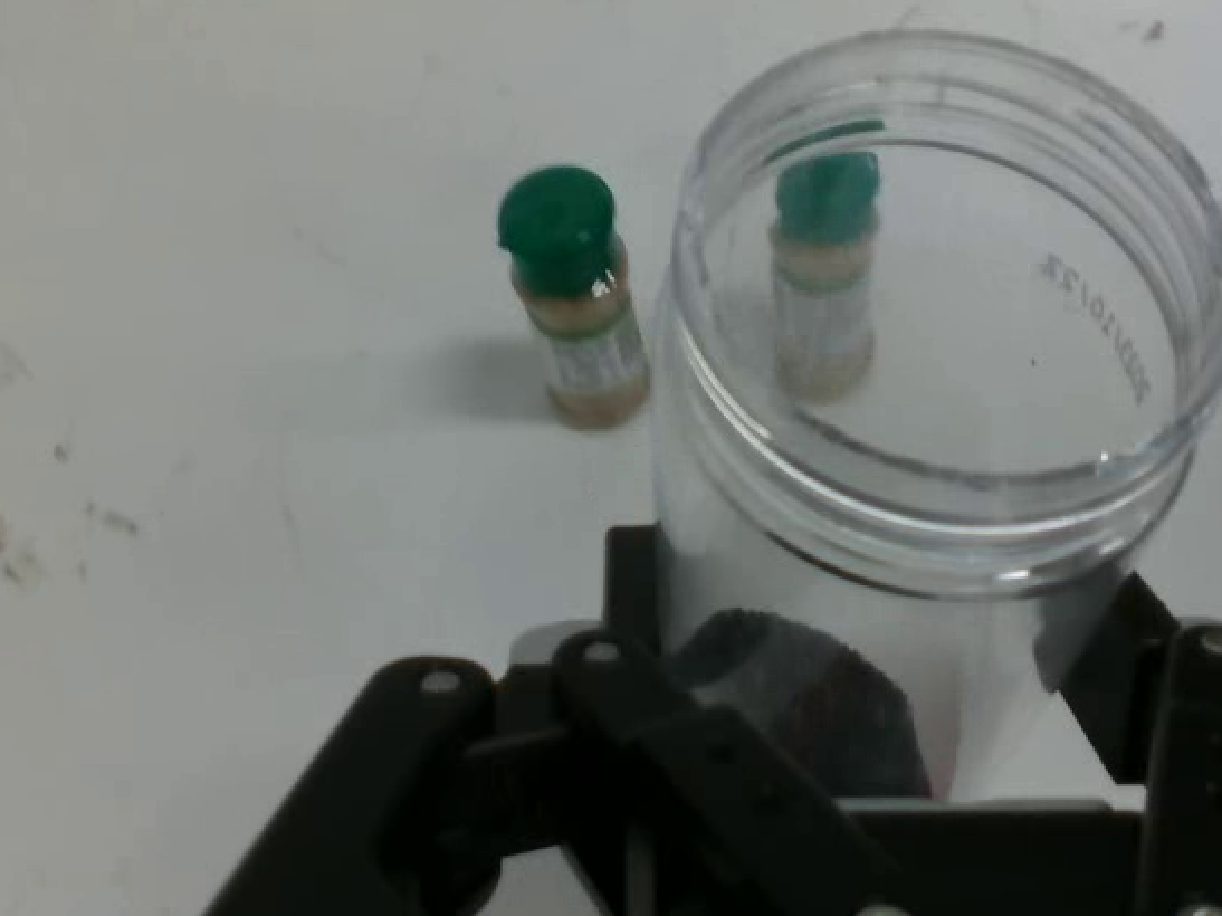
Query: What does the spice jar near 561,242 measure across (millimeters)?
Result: 33 mm.
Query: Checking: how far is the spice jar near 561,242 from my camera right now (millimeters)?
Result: 401 mm.
